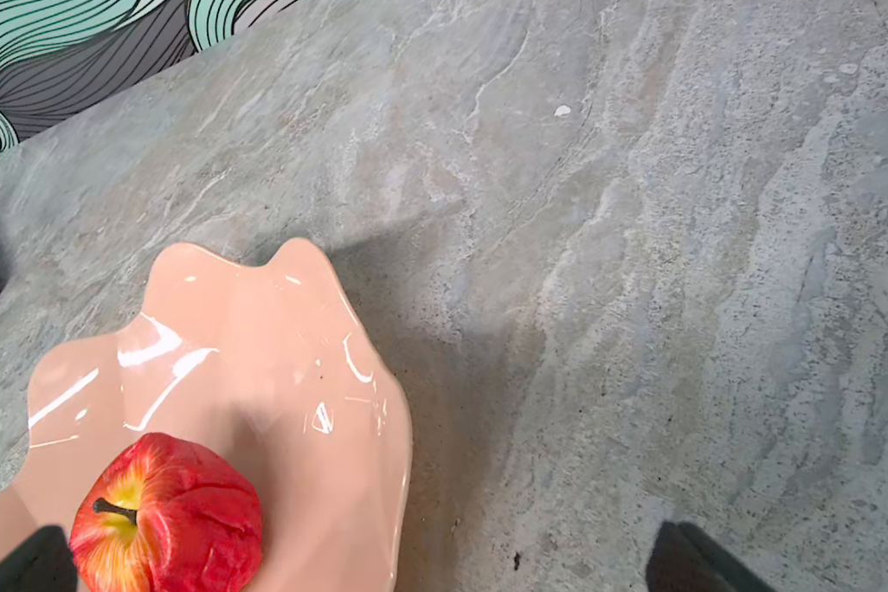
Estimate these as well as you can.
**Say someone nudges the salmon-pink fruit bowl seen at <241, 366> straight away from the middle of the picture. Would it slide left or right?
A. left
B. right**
A

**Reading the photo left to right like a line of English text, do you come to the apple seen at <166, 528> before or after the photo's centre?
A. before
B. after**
A

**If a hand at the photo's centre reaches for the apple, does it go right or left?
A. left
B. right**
A

